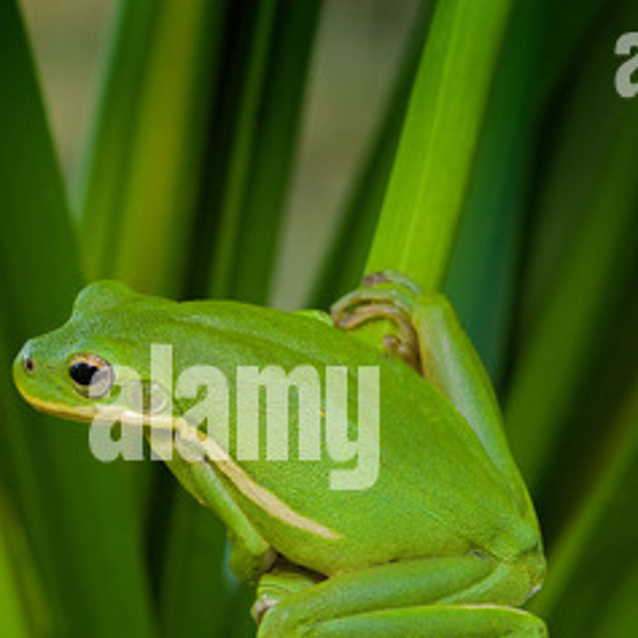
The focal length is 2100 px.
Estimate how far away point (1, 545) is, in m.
0.204
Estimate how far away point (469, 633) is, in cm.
15.8
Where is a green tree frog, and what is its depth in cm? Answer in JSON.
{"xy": [300, 502], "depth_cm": 15.8}
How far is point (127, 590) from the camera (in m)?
0.193
